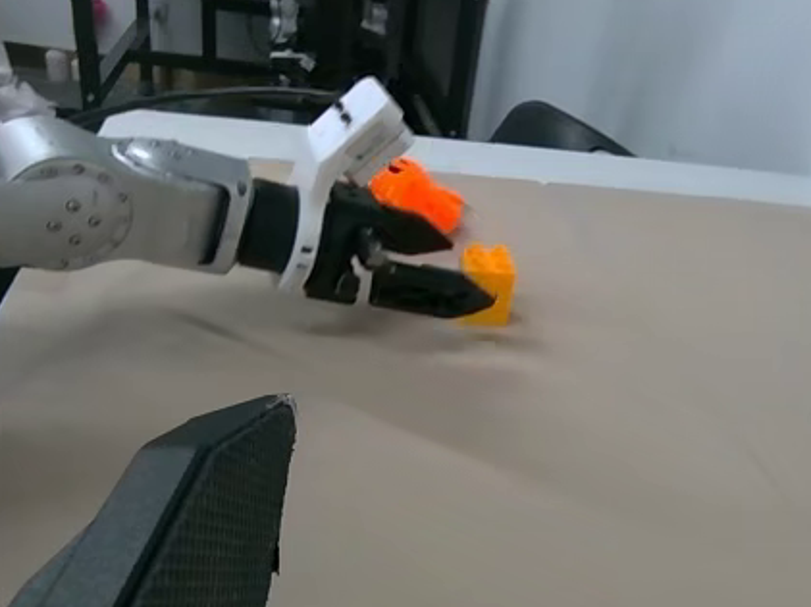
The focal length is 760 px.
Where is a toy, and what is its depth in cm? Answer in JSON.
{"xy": [488, 264], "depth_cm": 45.4}
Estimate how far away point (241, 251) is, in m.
0.39
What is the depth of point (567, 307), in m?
0.51
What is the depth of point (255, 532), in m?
0.08
